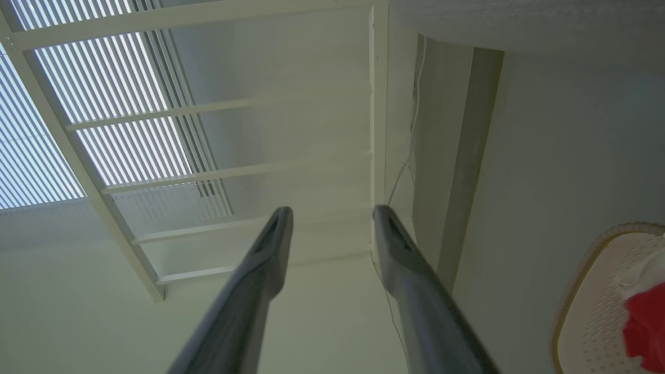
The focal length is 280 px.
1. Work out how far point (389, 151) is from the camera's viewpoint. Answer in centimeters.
103.8 cm
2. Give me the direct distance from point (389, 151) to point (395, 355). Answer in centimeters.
74.2 cm
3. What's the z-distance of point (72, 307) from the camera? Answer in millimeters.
969 mm
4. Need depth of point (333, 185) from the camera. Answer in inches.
43.8 in
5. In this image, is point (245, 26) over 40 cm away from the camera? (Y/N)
Y
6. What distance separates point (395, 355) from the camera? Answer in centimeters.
98.3 cm
